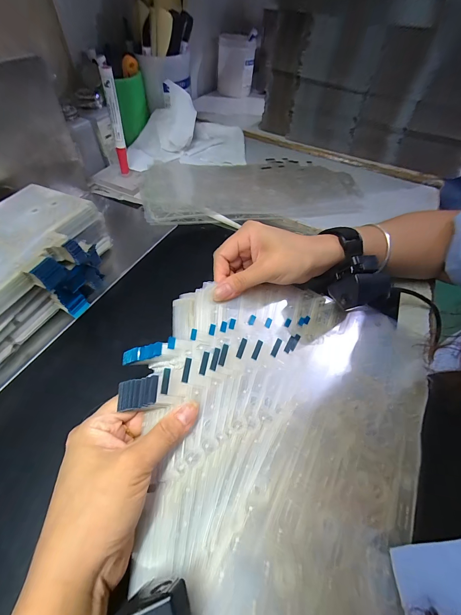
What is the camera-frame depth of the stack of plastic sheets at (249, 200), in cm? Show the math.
Opposite edges: (140, 188), (360, 202)
Actual span across the line of sight ≈ 39.3 cm
Apparent span = √((360 - 140)² + (202 - 188)²) = 220 px
Focal length ≈ 270 px
Distance from the camera = focal length × actual span / apparent span = 270 × 39.3 / 220 = 48.2 cm
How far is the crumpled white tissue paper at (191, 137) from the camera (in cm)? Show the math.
Opposite edges: (127, 150), (245, 149)
Actual span across the line of sight ≈ 22.9 cm
Apparent span = √((245 - 127)² + (150 - 149)²) = 118 px
Distance from the camera = focal length × actual span / apparent span = 270 × 22.9 / 118 = 52.4 cm
